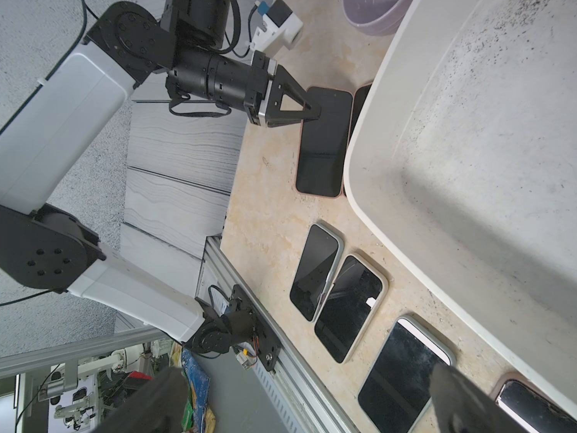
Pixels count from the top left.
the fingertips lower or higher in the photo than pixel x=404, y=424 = higher
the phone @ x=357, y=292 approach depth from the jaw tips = 8.8 inches
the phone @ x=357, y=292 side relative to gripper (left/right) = right
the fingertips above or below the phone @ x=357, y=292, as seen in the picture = below
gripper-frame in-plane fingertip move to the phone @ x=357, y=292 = right by 2.5 inches / down by 6.4 inches
